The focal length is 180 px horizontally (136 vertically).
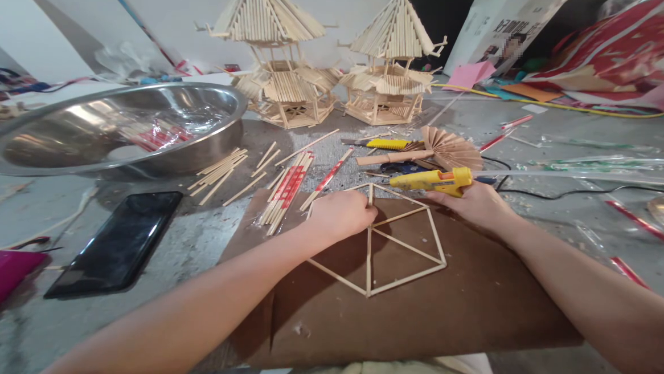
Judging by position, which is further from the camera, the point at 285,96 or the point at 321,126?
the point at 321,126

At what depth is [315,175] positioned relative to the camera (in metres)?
0.338

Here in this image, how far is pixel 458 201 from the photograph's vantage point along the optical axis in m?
0.214

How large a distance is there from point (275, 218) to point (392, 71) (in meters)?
0.501

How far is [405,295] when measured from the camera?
0.204m

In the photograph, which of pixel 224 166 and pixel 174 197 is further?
pixel 224 166

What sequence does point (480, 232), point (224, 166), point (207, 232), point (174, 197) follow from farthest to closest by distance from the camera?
point (224, 166)
point (174, 197)
point (207, 232)
point (480, 232)

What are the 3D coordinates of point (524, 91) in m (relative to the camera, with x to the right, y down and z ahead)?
(0.623, -0.410, 0.487)

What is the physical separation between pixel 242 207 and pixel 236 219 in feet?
0.081

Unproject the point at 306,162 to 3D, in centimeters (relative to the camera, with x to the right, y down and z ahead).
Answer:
(-4.9, -6.3, 35.6)

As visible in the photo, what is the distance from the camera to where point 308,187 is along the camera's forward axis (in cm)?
32.0

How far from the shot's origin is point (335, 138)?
0.407m

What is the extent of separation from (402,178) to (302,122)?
32.6cm

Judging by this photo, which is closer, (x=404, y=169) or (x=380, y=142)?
(x=404, y=169)

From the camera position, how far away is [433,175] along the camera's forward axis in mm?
219

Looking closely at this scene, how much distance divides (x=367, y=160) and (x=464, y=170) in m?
0.145

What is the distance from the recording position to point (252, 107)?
0.439m

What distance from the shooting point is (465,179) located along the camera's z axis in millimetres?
197

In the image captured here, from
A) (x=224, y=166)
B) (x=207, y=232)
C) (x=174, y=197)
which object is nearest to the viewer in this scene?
(x=207, y=232)

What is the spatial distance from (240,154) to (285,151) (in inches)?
3.46

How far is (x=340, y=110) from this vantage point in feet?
1.585

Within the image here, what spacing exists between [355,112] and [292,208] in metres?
0.360

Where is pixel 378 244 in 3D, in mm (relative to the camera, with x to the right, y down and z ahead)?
(64, 103, 247)
